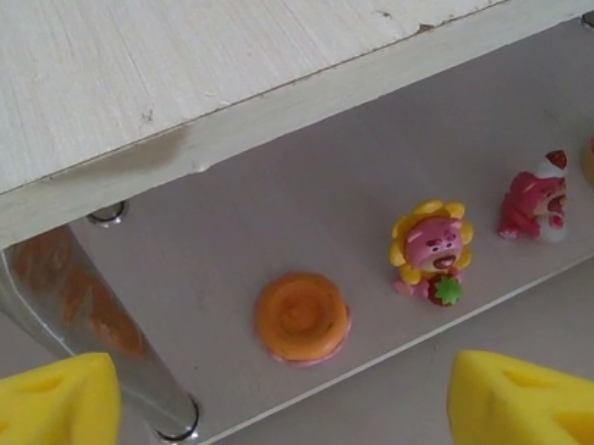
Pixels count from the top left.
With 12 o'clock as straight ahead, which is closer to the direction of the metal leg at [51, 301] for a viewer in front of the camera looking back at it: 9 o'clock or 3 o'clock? 3 o'clock
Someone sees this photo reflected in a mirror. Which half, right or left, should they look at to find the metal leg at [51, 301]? right
